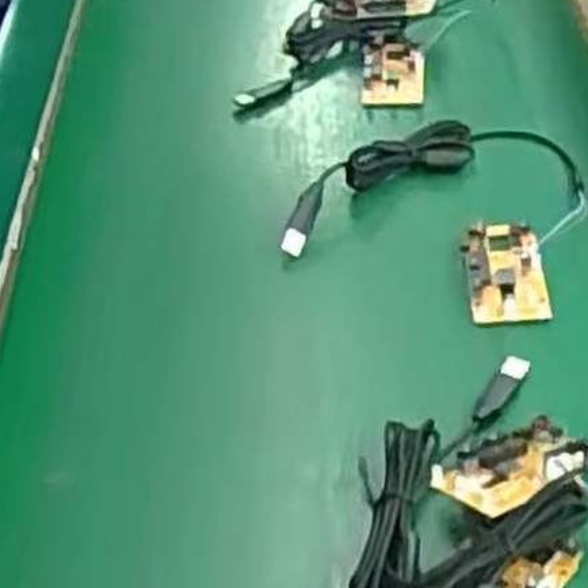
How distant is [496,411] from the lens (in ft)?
1.80

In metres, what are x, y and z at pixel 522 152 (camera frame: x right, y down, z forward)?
(0.158, -0.098, 0.713)

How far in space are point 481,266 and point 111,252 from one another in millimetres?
278

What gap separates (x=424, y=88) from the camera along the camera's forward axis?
0.77 meters

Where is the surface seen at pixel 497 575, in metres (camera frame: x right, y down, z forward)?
(0.088, 0.120, 0.460)

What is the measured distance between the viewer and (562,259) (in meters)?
0.66

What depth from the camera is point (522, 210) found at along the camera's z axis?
0.66 meters

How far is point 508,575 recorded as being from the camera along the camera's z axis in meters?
0.48

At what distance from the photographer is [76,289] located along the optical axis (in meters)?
0.75

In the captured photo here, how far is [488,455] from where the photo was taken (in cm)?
51.7

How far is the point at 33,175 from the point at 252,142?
0.496 feet

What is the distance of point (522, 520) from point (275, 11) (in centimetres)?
53.3

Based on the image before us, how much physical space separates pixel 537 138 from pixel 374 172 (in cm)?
12.7

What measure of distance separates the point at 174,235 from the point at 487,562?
35.2 cm

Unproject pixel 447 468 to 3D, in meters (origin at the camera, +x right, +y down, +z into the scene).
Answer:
(0.075, 0.083, 0.513)

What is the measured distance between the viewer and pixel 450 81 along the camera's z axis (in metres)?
0.77

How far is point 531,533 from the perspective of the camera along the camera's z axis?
48.3 cm
